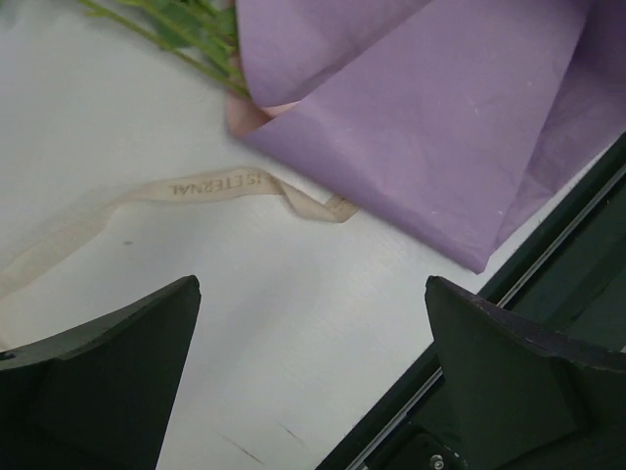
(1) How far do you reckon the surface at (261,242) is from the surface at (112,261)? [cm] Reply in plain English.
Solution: My estimate is 12.4 cm.
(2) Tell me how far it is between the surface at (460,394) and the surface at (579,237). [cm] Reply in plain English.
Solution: Around 34.8 cm.
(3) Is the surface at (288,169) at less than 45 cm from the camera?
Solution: yes
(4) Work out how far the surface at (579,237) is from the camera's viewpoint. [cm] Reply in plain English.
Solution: Depth: 38.0 cm.
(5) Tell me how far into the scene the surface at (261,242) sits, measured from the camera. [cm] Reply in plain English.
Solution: The camera is 33.3 cm from the surface at (261,242).
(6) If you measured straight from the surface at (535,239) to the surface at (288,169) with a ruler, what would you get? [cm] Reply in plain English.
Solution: approx 25.1 cm
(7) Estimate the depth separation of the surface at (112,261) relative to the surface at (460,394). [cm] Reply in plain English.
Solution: The gap is 20.3 cm.
